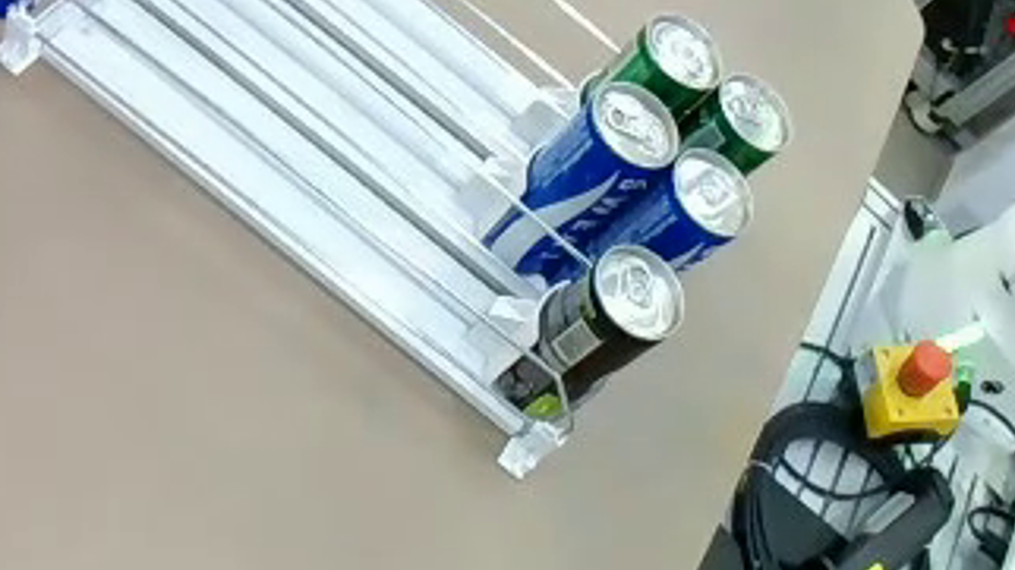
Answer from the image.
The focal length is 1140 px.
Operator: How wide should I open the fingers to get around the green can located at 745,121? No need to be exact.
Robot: 2 inches
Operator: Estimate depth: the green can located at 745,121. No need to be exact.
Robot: 24 inches
